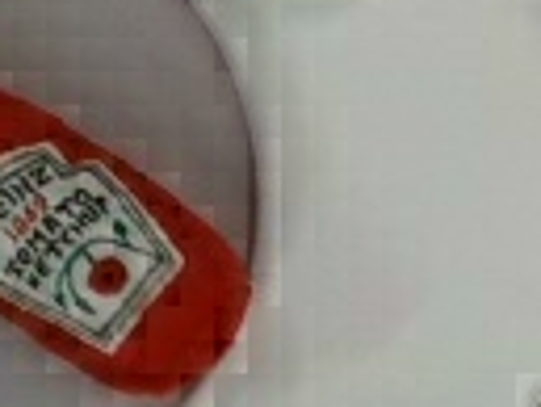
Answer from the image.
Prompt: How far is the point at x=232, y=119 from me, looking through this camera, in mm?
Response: 514 mm

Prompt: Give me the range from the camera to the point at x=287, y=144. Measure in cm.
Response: 51.4 cm

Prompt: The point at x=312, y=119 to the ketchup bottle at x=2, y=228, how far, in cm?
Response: 12.5 cm

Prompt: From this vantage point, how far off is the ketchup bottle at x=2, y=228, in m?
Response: 0.476 m

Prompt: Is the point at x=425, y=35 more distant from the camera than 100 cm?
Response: no

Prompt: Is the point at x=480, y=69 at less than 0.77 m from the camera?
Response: yes

